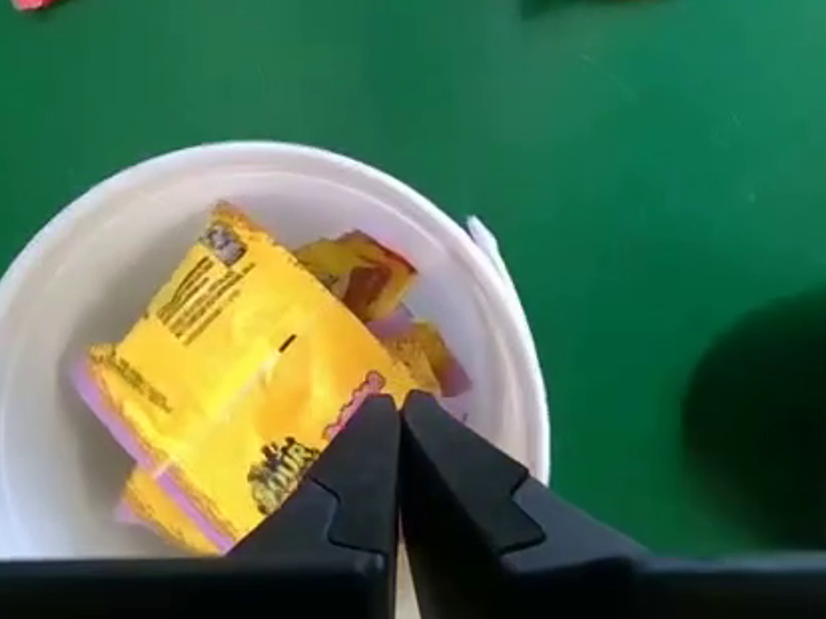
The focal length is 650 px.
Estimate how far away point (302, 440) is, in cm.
18.4
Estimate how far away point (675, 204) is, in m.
0.26
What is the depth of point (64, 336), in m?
0.19
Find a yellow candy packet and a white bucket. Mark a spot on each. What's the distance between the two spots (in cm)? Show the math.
Yellow candy packet: at (246, 366), depth: about 18.2 cm
White bucket: at (38, 458), depth: about 18.5 cm
Offset across the image: about 6.6 cm
Depth offset = 18.5 - 18.2 = 0.3 cm
Total distance = sqrt(offset across the image^2 + depth offset^2) = sqrt(6.6^2 + 0.3^2) = 6.6 cm
